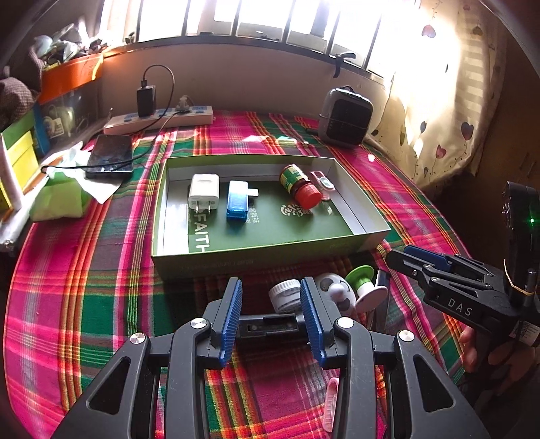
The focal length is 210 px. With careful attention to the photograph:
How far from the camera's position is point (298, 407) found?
0.360ft

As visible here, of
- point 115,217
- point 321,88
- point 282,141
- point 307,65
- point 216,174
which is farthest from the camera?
point 321,88

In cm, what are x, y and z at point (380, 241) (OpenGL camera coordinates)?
(13.2, -1.4, -22.1)

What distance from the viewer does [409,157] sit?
0.538 m

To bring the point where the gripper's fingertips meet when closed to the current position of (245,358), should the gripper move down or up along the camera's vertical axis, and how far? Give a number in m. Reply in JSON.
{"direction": "down", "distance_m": 0.060}

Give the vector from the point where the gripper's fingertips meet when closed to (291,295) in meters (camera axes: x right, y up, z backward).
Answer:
(0.017, -0.014, -0.019)

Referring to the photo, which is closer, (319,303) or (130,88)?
(319,303)

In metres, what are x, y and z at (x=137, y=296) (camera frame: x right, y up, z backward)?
(-0.112, -0.056, -0.144)

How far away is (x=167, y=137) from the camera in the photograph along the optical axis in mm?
334

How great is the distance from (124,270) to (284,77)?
0.593 meters

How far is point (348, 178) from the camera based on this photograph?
271 mm

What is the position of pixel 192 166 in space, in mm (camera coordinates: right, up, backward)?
(-97, 79, -241)

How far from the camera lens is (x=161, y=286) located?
6.12 inches

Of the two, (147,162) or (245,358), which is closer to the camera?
(245,358)

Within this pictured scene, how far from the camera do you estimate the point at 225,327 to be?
7.7 centimetres

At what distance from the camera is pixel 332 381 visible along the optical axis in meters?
0.124

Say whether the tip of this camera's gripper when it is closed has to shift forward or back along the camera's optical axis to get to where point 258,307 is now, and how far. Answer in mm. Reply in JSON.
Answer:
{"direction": "forward", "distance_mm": 32}

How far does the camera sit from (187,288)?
6.31 inches

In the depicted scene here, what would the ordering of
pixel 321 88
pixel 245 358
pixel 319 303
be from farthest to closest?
pixel 321 88
pixel 245 358
pixel 319 303

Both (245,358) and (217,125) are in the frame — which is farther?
(217,125)

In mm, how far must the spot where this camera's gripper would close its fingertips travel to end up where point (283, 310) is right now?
33

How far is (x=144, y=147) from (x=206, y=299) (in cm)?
30.3

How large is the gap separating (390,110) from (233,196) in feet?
2.124

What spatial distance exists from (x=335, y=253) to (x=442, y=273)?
0.110 meters

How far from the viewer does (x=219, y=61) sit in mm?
408

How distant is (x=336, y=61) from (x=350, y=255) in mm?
585

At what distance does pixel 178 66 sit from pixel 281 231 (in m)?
0.533
